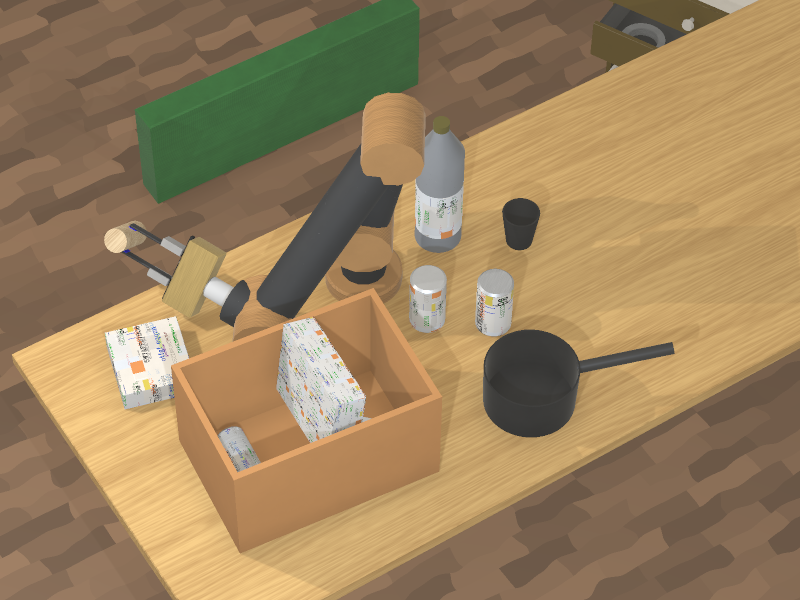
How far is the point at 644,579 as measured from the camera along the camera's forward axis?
16.132 feet

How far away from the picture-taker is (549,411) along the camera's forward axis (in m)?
4.057

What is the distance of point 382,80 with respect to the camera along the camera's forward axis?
5712 millimetres

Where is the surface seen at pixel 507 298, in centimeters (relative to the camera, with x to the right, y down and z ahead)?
(19.2, -0.3, 417.3)

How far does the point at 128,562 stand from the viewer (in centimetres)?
493.3

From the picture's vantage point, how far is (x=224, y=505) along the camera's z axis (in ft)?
12.904

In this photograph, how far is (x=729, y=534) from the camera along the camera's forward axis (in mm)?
4989

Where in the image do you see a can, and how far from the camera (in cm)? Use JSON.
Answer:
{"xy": [427, 298], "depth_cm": 417.3}

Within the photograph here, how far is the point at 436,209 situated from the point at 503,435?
45.1 centimetres

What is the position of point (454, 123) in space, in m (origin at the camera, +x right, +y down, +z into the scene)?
(0.134, -0.433, 5.728)

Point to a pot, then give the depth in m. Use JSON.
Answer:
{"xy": [542, 380], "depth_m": 4.186}

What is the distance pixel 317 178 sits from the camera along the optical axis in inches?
220.95

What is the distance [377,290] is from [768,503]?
122.3 centimetres

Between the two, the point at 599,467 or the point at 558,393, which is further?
the point at 599,467

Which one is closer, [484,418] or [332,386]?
[332,386]

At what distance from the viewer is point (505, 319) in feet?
13.843

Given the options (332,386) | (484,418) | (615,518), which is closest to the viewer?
(332,386)

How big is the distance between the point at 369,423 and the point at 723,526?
1.391 metres

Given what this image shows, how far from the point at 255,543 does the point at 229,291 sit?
49.5 centimetres
